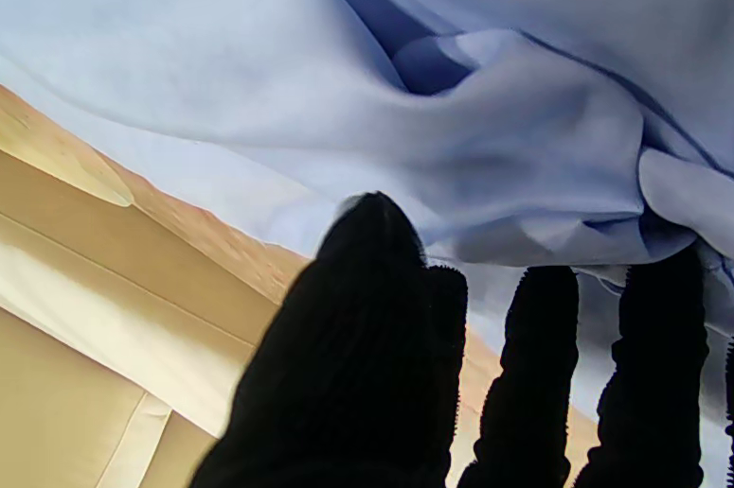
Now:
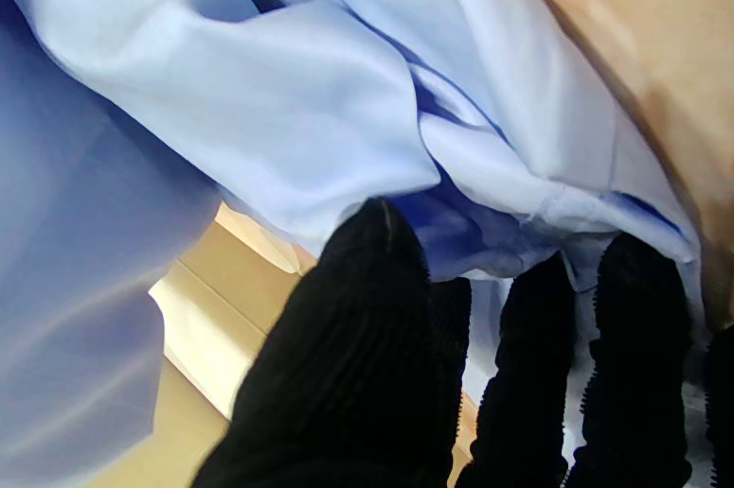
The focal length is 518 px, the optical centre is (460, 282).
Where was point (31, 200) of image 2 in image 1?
out of view
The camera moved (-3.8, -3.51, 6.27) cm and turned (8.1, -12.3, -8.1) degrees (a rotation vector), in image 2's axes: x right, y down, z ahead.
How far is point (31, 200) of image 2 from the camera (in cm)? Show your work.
Match in image 1: out of view, so can't triangulate
Depth ≈ 13.9 cm
